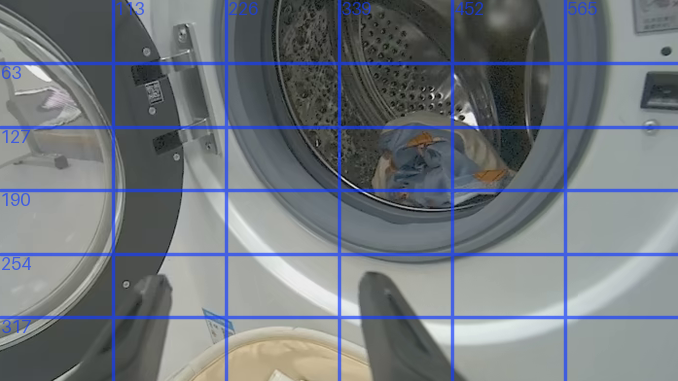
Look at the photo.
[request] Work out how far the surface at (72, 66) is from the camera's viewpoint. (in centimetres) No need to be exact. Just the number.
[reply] 40
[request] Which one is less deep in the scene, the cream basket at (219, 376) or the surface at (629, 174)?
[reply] surface at (629, 174)
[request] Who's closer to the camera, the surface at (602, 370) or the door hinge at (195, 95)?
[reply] surface at (602, 370)
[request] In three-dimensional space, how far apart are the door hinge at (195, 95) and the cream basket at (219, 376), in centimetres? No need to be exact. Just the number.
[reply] 32
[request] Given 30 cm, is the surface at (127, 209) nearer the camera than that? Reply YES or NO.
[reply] NO.
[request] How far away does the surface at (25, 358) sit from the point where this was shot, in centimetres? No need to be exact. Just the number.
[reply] 43
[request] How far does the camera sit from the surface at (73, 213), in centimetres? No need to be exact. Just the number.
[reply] 43
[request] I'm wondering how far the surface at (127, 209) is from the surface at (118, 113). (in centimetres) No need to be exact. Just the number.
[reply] 10
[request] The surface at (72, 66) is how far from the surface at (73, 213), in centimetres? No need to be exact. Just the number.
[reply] 14
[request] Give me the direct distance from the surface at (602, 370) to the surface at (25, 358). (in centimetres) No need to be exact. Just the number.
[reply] 52
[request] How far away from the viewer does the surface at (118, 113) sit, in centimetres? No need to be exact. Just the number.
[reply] 44
